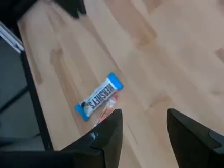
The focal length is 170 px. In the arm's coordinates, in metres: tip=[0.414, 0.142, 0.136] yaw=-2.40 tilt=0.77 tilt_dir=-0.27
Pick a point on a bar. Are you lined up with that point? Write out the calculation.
Bar: pixel (99, 97)
Where the gripper would land, going straight down: (185, 126)
Gap right in the image ≈ -0.131 m
Gap up in the image ≈ 0.049 m
Image right, in the arm's axes = (cos(yaw), sin(yaw)) = (cos(-2.40), sin(-2.40)) = (-0.737, -0.675)
Image up, in the arm's axes = (-sin(yaw), cos(yaw)) = (0.675, -0.737)
Move = gap right · image right + gap up · image up = -0.131 · (-0.737, -0.675) + 0.049 · (0.675, -0.737) = (0.130, 0.052) m
Target = tip + move = (0.414, 0.142) + (0.130, 0.052) = (0.544, 0.194) m
Length of the move = √(0.130² + 0.052²) = 0.140 m
Lined up (within 0.02 m)? 0.140 ≥ 0.02, so no
